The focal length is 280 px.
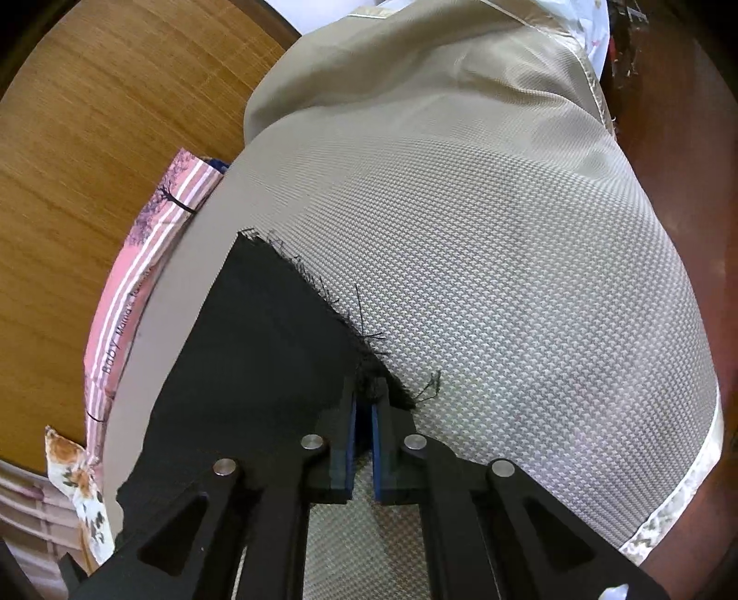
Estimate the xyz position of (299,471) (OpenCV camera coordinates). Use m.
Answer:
(-0.018, 0.041, 0.064)

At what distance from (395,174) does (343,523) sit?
0.702 ft

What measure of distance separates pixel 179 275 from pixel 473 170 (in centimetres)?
40.9

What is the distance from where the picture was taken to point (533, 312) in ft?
0.36

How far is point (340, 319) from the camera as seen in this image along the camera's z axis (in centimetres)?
15.0

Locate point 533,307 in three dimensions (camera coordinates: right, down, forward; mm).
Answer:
(73, -3, 110)

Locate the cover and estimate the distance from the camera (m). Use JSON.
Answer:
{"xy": [507, 277], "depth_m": 0.121}

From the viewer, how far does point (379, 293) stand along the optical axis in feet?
0.50

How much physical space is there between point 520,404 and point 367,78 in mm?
478

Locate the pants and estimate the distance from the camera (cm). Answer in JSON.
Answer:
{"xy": [258, 351], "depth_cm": 17.0}

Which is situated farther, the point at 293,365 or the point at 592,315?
the point at 293,365

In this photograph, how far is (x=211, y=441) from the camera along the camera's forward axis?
168 mm

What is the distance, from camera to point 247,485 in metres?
0.06

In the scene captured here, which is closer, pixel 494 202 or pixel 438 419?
pixel 438 419

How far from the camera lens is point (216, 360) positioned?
0.626ft

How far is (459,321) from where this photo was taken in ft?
0.41

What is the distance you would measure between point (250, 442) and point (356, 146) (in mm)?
250

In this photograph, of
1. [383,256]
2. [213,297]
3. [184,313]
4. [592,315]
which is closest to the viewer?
[592,315]

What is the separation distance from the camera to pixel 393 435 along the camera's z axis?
8.1 cm
